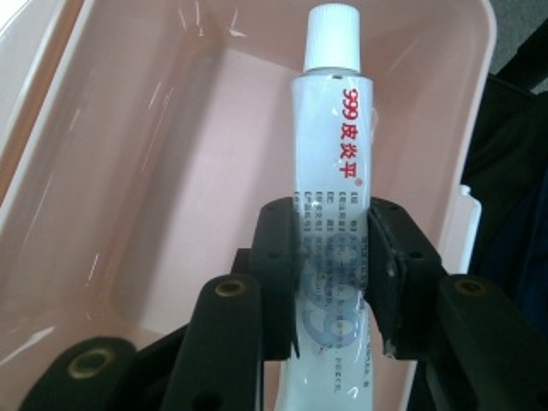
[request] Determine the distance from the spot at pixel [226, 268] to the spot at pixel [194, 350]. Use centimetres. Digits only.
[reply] 20.4
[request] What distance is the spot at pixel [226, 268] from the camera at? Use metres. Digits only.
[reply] 0.259
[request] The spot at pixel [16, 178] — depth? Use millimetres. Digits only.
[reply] 129
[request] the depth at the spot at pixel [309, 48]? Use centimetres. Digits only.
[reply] 10.4
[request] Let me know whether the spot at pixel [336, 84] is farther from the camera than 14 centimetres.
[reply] no
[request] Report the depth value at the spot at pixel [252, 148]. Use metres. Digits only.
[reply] 0.267
